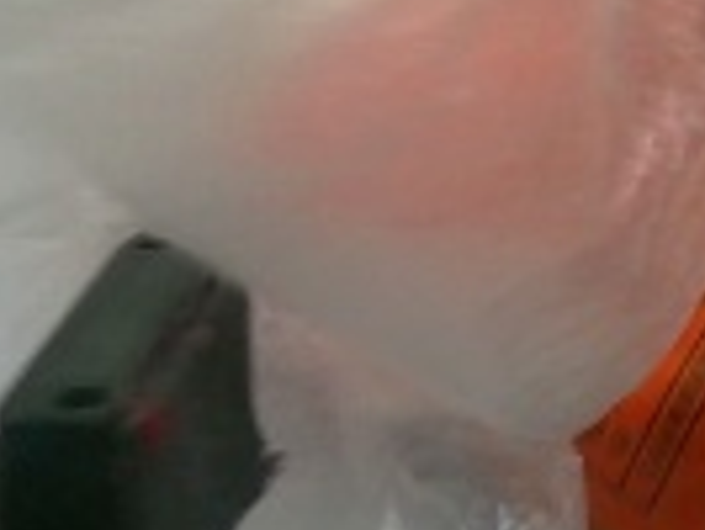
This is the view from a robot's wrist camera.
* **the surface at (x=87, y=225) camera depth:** 0.209 m
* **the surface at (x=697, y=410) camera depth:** 0.128 m
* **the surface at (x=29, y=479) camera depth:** 0.074 m
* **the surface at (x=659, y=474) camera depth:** 0.131 m
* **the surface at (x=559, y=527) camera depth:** 0.154 m
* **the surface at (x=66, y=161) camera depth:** 0.215 m
